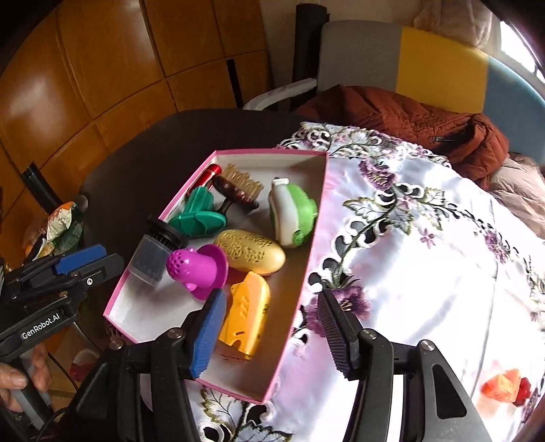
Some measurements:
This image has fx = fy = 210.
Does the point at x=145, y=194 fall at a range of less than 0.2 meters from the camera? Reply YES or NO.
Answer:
NO
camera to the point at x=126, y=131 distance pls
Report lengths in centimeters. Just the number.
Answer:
66.5
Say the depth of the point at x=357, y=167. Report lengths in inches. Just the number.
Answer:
11.3
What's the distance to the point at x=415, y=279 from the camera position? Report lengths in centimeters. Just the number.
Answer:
17.6
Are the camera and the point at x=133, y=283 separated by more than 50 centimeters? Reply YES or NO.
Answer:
NO
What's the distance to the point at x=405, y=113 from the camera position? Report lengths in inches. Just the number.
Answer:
19.2
